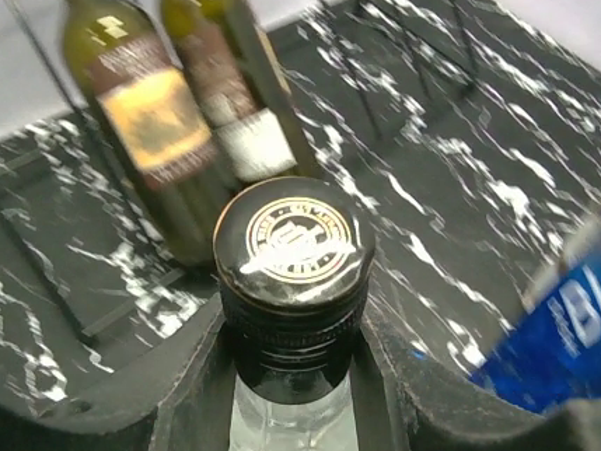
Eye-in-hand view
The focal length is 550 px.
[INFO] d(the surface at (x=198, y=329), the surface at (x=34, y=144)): 51.1 centimetres.
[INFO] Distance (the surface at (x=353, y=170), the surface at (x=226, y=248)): 47.3 centimetres.
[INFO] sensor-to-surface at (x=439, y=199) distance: 54.9 centimetres.
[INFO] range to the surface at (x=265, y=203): 10.2 centimetres.
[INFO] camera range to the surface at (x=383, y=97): 63.0 centimetres.
